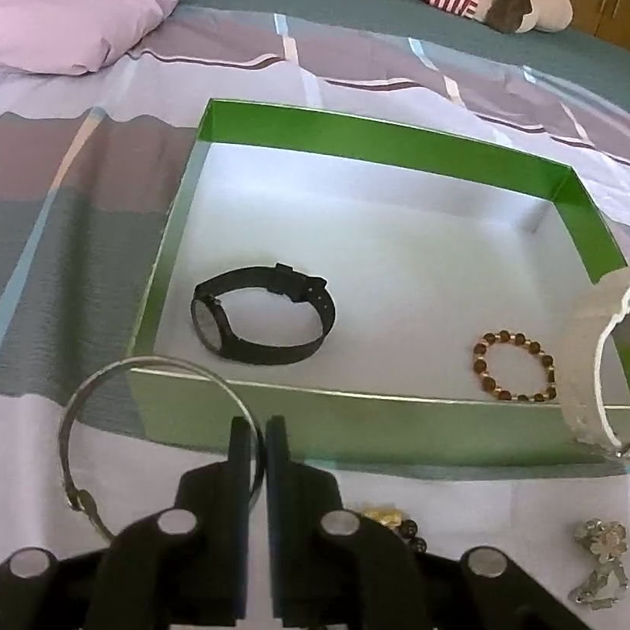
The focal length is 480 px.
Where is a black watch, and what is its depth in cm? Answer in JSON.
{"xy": [283, 281], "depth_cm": 27.7}
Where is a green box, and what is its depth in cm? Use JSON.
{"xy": [342, 427], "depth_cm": 19.3}
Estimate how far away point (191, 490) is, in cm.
9.4
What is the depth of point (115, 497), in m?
0.207
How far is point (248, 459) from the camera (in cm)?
10.4
